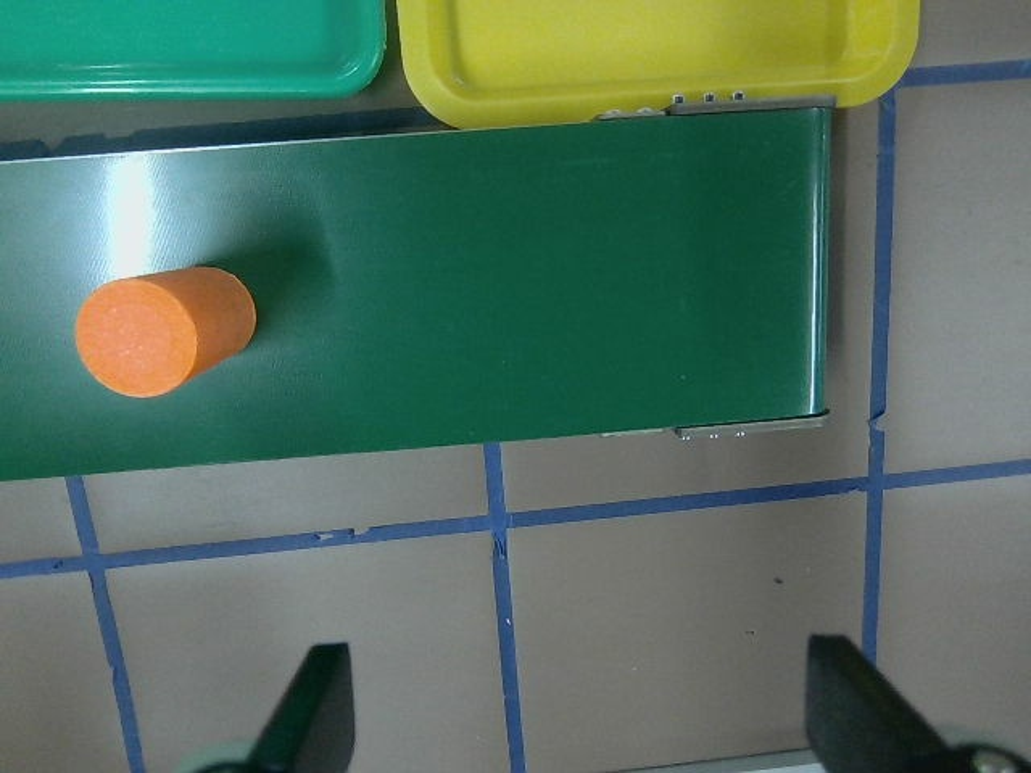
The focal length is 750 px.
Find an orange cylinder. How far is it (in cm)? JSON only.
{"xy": [152, 330], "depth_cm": 27.6}
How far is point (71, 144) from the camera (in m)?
0.396
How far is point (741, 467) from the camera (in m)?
0.463
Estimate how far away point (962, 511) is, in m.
0.481
